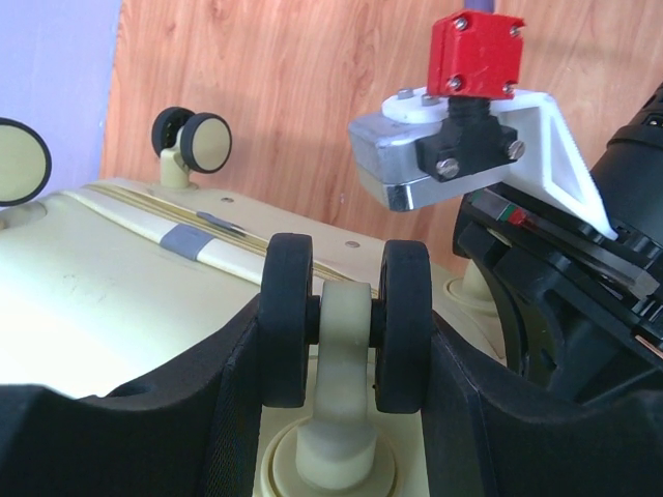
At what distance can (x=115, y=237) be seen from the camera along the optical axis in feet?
0.932

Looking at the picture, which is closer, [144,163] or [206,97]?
[206,97]

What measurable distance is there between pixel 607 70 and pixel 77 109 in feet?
1.860

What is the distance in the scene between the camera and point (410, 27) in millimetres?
395

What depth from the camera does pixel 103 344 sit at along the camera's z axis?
0.220 metres

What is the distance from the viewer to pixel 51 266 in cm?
25.5

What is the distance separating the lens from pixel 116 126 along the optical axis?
57.8 centimetres

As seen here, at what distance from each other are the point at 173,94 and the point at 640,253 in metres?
0.519

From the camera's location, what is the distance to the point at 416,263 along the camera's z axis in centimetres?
12.0

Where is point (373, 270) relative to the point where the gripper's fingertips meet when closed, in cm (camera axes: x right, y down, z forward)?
(1.8, -0.7, 11.8)

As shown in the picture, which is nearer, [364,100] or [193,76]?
[364,100]

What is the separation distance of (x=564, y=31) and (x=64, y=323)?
0.394 meters

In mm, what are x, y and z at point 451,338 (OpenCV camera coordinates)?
(30, 22, 110)

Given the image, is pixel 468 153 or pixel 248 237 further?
pixel 248 237

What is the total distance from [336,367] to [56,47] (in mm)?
561

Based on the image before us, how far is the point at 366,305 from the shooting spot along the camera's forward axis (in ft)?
0.398

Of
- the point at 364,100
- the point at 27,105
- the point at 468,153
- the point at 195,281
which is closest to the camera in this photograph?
the point at 468,153

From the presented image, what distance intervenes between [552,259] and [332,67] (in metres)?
0.352

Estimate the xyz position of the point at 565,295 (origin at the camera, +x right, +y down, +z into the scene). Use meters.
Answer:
(0.075, 0.015, 0.139)

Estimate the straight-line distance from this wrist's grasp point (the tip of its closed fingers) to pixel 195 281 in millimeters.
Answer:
131

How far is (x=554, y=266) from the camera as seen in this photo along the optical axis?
0.138m

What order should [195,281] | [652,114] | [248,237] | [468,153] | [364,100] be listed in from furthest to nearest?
[364,100] > [248,237] > [195,281] > [652,114] > [468,153]

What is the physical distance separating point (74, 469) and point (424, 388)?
2.38 inches

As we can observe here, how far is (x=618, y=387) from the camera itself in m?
0.155

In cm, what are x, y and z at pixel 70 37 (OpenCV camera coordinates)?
(-29.6, -24.0, 52.4)

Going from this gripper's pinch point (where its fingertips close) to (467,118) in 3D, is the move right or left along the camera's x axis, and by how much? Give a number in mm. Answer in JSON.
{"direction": "right", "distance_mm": 30}

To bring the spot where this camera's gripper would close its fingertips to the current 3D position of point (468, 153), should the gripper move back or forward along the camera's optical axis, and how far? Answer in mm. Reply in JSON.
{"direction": "back", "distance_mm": 28}
